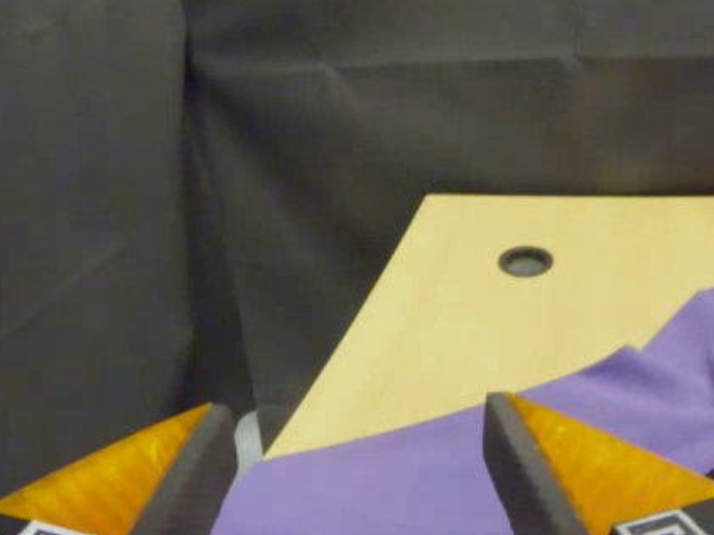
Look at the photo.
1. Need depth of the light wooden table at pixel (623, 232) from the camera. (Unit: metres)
Maybe 0.562 metres.
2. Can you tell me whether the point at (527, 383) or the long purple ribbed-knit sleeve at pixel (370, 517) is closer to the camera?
The long purple ribbed-knit sleeve at pixel (370, 517) is closest.
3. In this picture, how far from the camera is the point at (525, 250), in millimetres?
Its depth is about 573 millimetres.
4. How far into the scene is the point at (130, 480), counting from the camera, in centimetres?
That's 10.6 centimetres.
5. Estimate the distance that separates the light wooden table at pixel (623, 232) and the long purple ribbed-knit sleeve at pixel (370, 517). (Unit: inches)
roughly 17.4 inches
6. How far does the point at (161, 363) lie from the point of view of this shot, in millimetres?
875 millimetres or so.
